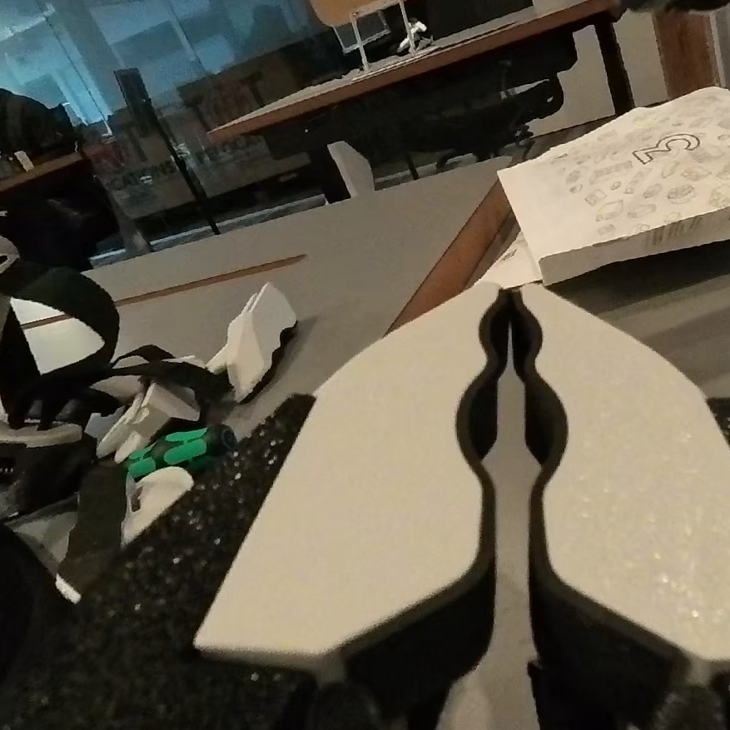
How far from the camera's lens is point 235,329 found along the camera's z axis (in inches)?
15.28

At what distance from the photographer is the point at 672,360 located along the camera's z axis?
283mm

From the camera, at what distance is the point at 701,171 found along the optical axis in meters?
0.339

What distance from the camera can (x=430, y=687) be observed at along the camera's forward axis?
0.248 feet

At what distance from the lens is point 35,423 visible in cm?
36.7

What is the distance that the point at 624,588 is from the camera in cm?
6.6
